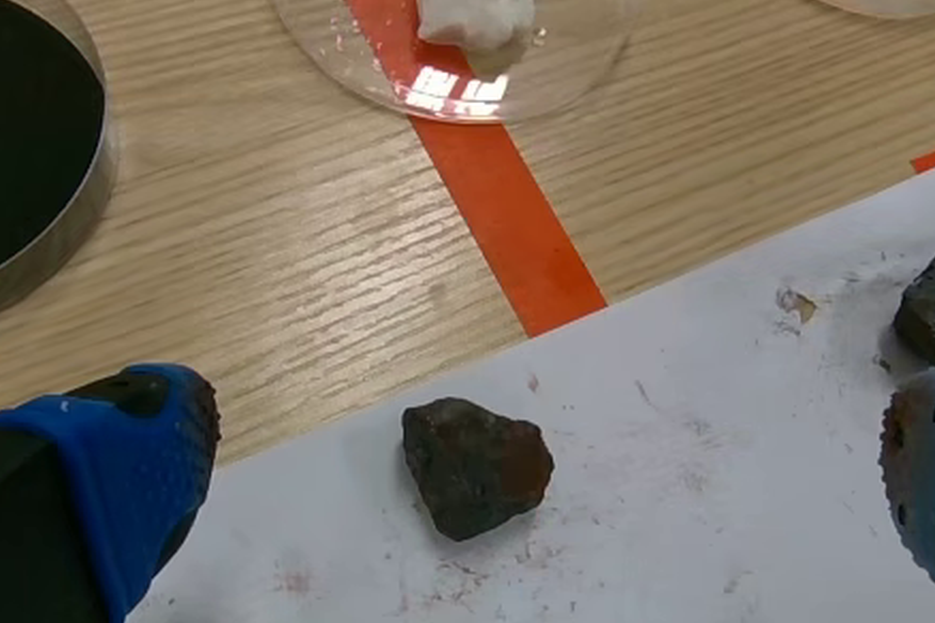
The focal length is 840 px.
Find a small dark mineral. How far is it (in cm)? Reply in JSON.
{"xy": [479, 464], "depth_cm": 14.9}
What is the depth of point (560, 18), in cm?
20.8
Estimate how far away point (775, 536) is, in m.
0.17
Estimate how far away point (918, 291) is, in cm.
18.1
